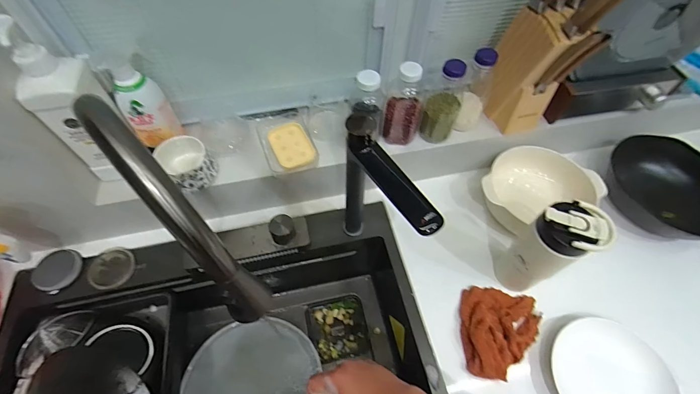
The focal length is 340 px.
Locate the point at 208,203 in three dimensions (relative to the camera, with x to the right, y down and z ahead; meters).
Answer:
(-0.303, 0.015, 0.725)

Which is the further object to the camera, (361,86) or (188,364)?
(188,364)

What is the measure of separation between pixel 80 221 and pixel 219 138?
0.968 ft

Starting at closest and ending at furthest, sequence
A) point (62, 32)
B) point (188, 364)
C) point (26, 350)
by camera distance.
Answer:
point (62, 32) → point (26, 350) → point (188, 364)

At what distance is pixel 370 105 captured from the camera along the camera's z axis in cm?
58.7

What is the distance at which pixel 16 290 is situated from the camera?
0.65 metres

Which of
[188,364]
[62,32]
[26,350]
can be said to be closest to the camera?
[62,32]

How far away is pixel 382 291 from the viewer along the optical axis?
2.762ft

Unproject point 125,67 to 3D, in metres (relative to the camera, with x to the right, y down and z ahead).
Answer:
(-0.345, -0.200, 0.522)

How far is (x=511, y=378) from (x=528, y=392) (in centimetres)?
3.2

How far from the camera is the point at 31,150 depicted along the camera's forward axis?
20.17 inches

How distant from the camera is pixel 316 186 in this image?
2.265 ft

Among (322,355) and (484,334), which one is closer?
(484,334)

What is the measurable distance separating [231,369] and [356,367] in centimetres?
41.5

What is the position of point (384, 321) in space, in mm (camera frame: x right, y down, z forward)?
(84, 298, 810)

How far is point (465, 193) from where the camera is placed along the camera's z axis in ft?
2.51

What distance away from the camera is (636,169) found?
807 millimetres

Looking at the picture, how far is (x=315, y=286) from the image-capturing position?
2.851 feet

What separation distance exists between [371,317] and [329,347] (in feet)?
0.40

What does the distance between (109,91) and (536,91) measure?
0.75 m

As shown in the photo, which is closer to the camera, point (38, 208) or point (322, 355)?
point (38, 208)

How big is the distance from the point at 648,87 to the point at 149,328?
1101 mm

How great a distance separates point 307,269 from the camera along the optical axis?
87.2cm
